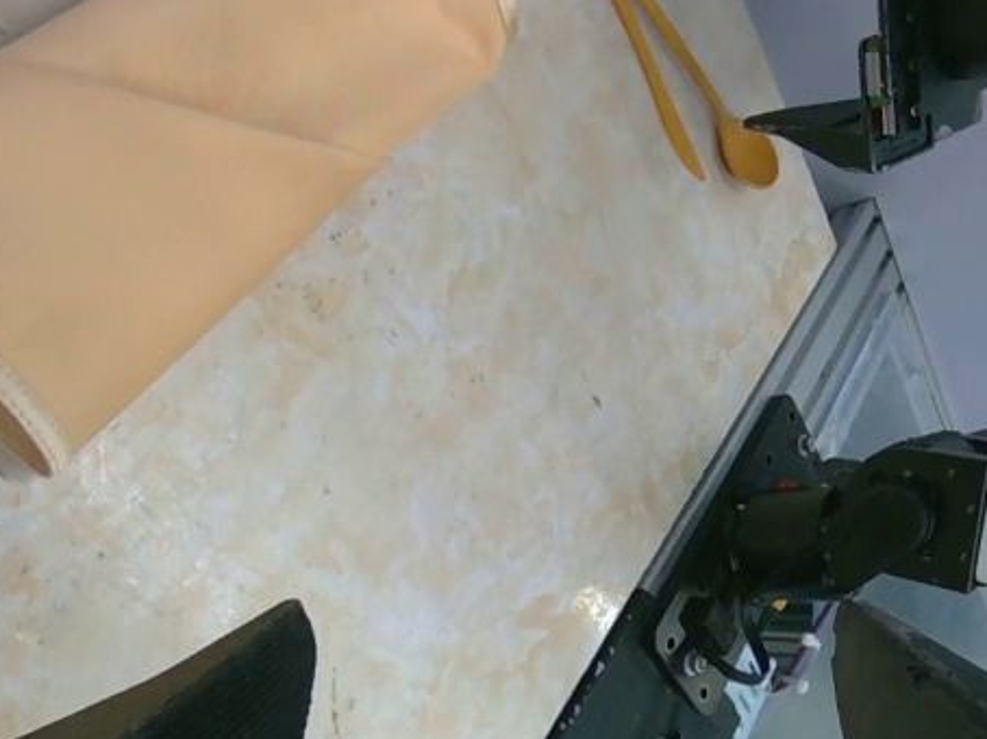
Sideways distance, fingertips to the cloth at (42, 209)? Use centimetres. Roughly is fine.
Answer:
left: 14 cm
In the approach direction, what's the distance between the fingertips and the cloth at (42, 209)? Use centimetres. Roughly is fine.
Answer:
roughly 13 cm
